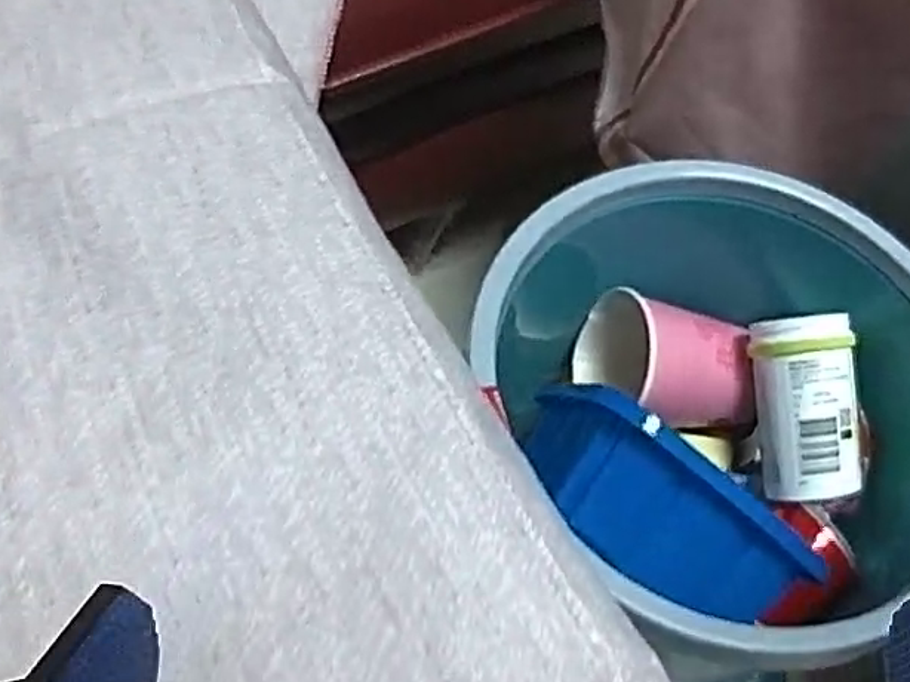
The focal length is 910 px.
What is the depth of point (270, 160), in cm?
30.8
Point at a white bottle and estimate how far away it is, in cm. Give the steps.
Position in the image: (809, 411)
Edges: (799, 316), (811, 505)
Size in pixels = √((811 − 799)² + (505 − 316)²) = 189 px
Physical size ≈ 9.1 cm
Depth = focal length × physical size ÷ size in pixels = 910 × 9.1 ÷ 189 = 43.8 cm
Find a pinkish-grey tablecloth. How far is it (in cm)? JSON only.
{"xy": [24, 426], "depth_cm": 23.8}
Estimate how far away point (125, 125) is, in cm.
30.5
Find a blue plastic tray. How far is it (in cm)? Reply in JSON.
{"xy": [646, 500], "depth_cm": 32.7}
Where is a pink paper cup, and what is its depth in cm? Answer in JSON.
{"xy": [676, 359], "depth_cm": 43.1}
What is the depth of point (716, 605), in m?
0.332
